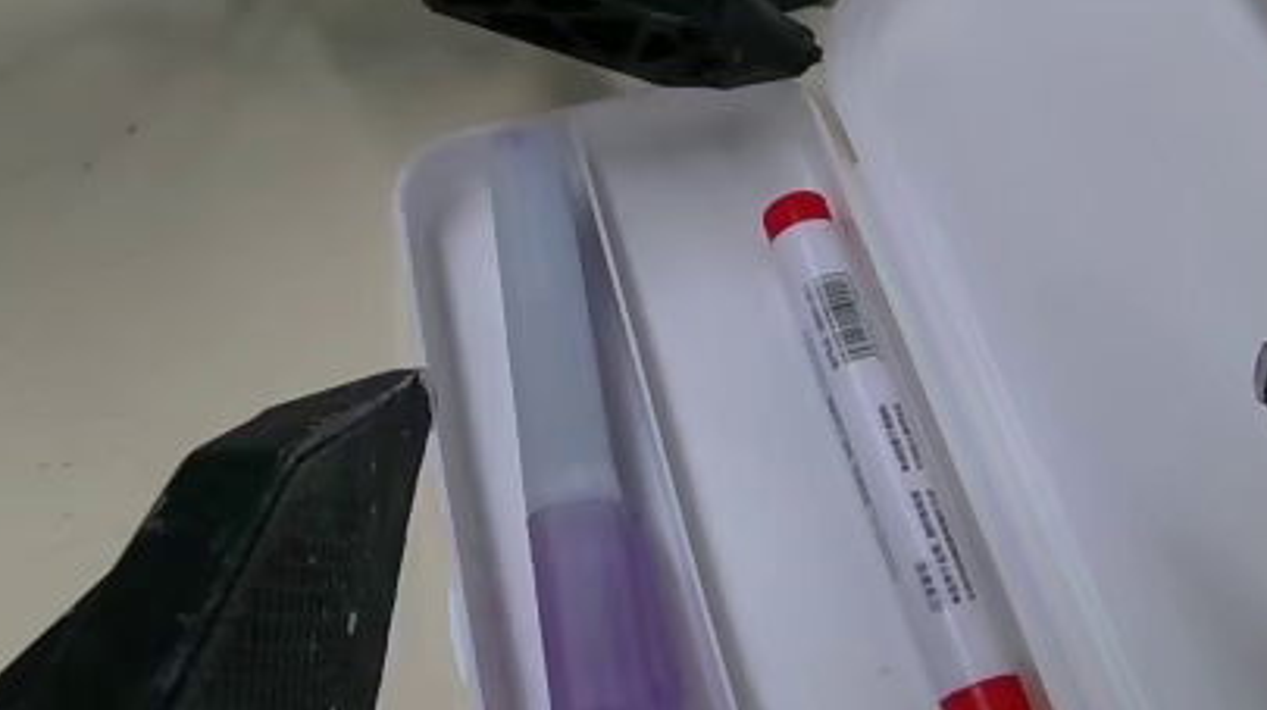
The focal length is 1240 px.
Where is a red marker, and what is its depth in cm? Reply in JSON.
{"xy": [943, 592], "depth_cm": 20.6}
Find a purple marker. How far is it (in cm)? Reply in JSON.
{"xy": [608, 645], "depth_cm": 18.7}
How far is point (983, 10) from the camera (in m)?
0.221
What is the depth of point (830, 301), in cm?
23.8
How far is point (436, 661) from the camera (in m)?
0.207
